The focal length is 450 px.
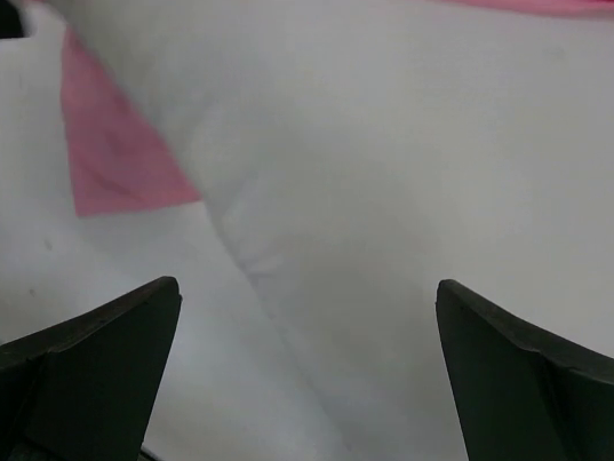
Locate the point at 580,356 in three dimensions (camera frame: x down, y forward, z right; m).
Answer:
(0.024, 0.082, 0.051)

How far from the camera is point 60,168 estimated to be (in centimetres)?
36.3

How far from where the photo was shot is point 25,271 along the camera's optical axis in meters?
0.361

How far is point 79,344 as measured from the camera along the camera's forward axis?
0.092 meters

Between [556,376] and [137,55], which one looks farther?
[137,55]

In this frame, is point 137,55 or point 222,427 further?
point 222,427

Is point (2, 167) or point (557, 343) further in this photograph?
point (2, 167)

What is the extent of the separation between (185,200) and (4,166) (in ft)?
0.469

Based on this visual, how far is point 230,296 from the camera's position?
37.2 cm

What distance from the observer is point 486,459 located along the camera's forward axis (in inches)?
4.03

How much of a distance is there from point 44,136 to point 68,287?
121 millimetres

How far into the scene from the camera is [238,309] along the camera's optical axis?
1.222ft

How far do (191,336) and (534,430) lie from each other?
32.5cm

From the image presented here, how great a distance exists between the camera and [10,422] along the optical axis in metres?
0.073

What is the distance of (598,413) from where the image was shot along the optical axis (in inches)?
2.38

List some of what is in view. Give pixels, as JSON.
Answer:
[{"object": "pillow", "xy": [405, 167]}]

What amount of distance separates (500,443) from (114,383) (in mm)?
88

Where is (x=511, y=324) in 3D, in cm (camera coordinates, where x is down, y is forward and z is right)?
(2.1, 10.1, 4.7)
